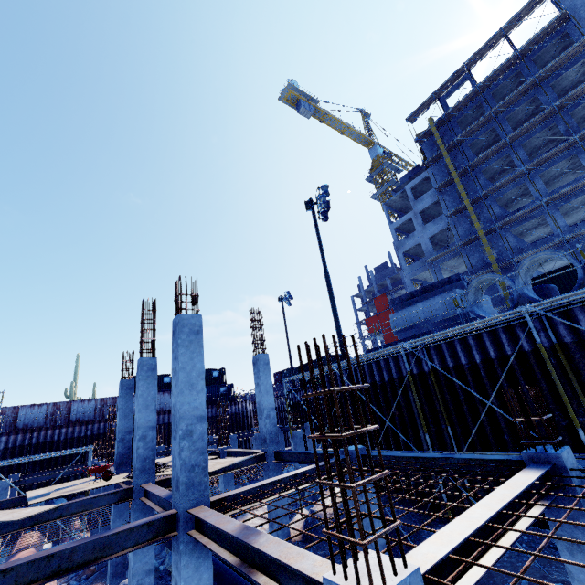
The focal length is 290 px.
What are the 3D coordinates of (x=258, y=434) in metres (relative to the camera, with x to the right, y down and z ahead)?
(-2.64, 10.96, 22.56)

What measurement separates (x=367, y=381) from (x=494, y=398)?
17.6ft

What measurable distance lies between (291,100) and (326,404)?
5900 centimetres

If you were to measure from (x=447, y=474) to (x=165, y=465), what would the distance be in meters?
10.0

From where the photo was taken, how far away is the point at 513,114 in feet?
105

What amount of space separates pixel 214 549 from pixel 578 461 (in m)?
8.98

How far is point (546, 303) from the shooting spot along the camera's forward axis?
813cm

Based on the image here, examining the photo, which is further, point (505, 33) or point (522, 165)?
point (505, 33)

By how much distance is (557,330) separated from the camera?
867cm

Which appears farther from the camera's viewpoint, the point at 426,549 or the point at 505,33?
the point at 505,33

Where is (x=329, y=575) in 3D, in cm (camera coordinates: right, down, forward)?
(33, 253, 261)

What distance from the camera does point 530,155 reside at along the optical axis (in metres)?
32.8

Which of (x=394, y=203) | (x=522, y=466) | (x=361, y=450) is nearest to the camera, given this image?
(x=522, y=466)

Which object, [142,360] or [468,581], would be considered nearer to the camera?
[468,581]

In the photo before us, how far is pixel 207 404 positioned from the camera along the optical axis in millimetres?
37812

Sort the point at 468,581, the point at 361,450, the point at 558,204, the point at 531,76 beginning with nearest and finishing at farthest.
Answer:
the point at 468,581 < the point at 361,450 < the point at 558,204 < the point at 531,76

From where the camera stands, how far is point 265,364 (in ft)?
45.4

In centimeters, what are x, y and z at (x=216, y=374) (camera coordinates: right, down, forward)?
(-1107, 1187, 4244)

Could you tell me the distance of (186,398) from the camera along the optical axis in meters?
6.64

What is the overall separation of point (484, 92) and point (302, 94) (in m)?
28.6

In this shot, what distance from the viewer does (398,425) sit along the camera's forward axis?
40.9ft

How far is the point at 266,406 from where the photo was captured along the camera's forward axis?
13.1 meters

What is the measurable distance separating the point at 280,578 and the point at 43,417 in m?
35.9
